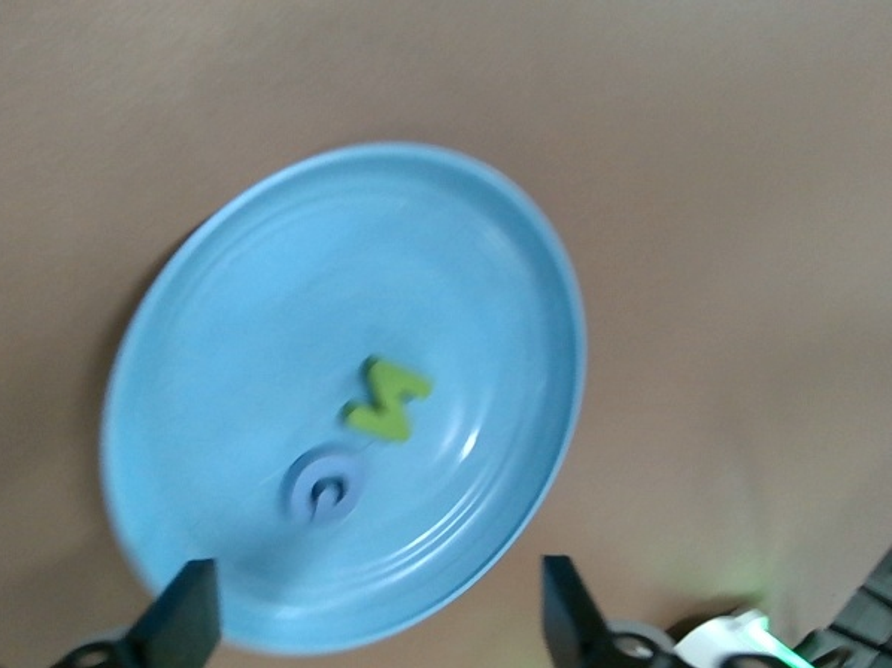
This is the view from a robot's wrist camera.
The separation between the fingertips and the blue plate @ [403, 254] measures 0.119 metres.
